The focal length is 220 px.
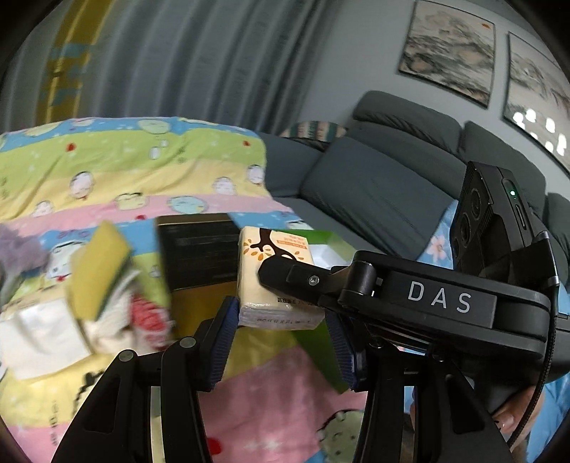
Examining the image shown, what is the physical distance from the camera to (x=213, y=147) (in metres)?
0.596

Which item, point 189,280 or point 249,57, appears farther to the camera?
point 249,57

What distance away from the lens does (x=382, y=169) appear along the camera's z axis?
2.551ft

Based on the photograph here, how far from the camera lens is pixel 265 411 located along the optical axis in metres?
0.178

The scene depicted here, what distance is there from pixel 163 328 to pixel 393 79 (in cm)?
149.4

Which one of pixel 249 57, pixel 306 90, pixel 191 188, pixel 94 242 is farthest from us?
pixel 306 90

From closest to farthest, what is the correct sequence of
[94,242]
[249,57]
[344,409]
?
[94,242]
[344,409]
[249,57]

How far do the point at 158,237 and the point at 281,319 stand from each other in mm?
199

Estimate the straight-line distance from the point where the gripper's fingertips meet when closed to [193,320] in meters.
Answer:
0.135

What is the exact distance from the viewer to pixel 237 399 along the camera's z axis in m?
0.184

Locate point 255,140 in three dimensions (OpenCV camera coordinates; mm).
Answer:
(-97, -368, 717)

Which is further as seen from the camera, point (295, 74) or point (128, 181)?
point (295, 74)

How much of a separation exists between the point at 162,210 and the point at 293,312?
0.450 m

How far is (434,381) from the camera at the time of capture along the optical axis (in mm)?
48

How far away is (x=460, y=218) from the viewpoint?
0.375 ft

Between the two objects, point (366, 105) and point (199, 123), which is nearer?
point (199, 123)

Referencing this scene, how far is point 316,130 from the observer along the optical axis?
101.9 cm

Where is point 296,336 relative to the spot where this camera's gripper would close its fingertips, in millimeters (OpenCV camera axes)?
(19, 89, 143)

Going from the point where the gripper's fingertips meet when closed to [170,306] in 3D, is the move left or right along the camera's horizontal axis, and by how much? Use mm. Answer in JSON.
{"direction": "left", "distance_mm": 108}

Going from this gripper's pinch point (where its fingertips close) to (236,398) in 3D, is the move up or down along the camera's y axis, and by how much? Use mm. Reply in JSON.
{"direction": "down", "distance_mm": 127}

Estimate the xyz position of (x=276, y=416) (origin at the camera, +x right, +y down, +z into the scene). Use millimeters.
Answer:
(-6, 179, 176)

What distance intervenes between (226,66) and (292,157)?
0.633 m

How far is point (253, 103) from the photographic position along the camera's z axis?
42.75 inches

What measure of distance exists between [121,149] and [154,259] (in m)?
0.355

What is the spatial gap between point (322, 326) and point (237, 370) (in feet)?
0.365

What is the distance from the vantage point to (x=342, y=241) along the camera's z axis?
0.448 m

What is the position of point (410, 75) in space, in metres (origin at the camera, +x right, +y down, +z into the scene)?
(0.745, -0.974, 0.826)
